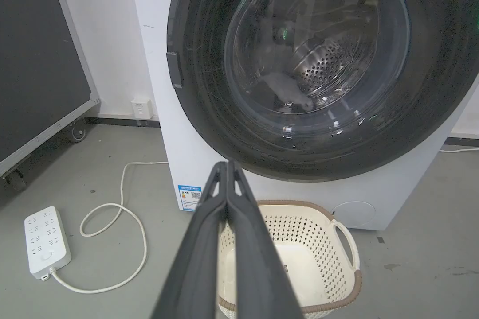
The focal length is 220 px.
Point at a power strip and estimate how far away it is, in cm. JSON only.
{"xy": [47, 244], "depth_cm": 61.1}
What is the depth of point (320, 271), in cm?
55.5
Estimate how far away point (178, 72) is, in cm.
39.1
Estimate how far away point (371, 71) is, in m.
0.409
